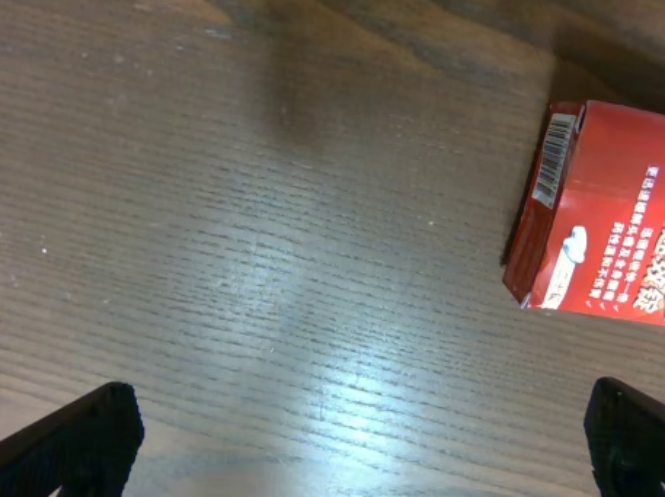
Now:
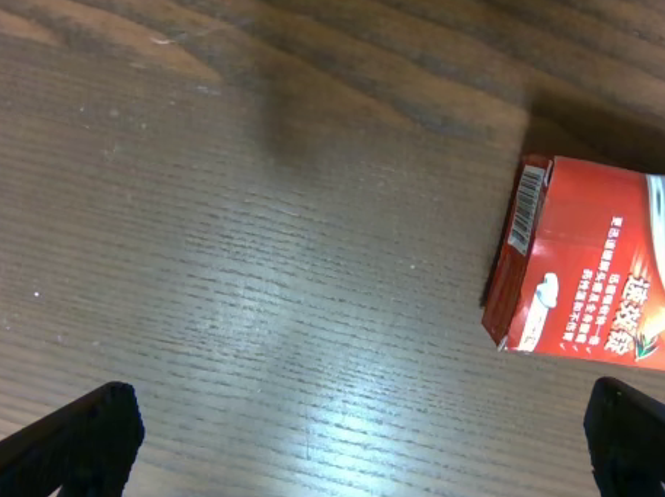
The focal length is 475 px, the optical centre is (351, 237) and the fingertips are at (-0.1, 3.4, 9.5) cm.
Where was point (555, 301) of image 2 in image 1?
[582, 256]
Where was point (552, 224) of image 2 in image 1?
[582, 174]
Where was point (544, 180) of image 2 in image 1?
[576, 127]
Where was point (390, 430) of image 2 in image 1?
[405, 392]
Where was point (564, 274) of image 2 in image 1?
[593, 227]
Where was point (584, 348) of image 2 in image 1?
[611, 305]
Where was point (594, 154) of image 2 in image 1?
[627, 101]
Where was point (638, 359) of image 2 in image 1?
out of view
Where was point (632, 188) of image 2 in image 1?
out of view
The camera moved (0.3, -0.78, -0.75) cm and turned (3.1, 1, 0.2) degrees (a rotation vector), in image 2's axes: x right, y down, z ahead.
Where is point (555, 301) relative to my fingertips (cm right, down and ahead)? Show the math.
In image 1: (582, 256)
Lens distortion: small
Without the rotation = (582, 256) rotated by (-3.1, -1, -0.2) degrees = (573, 281)
Shift in y = 281 - 301 = -20 px
Pixels from centre = 281 - 237 = 44 px
Depth = (focal length * move down - pixels from centre * move ahead) / shift = (475 * (-0.78) - 44 * (-0.75)) / (-20) = (-370.5 - (-33)) / (-20) = -337.5 / (-20) = 16.9 cm
Right of the camera = (x - centre x) * depth / focal length = (555 - 351) * 16.9 / 475 = 7.3 cm
Down from the camera = (y - centre y) * depth / focal length = (301 - 237) * 16.9 / 475 = 2.3 cm
Offset = (right, down, depth) - fingertips = (7.3, 2.3, 16.9) - (-0.1, 3.4, 9.5) = (7.4, -1.1, 7.4) cm
Between the fingers? no
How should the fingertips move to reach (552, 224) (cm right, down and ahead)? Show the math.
In image 1: (582, 174)
Lens distortion: small
Without the rotation = (582, 174) rotated by (-3.1, -1, -0.2) degrees = (570, 200)
Shift in y = 200 - 224 = -24 px
Pixels from centre = 200 - 237 = -37 px
Depth = (focal length * move down - pixels from centre * move ahead) / shift = (475 * (-0.78) - (-37) * (-0.75)) / (-24) = (-370.5 - 27.75) / (-24) = -398.25 / (-24) = 16.6 cm
Right of the camera = (x - centre x) * depth / focal length = (552 - 351) * 16.6 / 475 = 7.0 cm
Down from the camera = (y - centre y) * depth / focal length = (224 - 237) * 16.6 / 475 = -0.5 cm
Offset = (right, down, depth) - fingertips = (7.0, -0.5, 16.6) - (-0.1, 3.4, 9.5) = (7.1, -3.9, 7.1) cm
Between the fingers? no
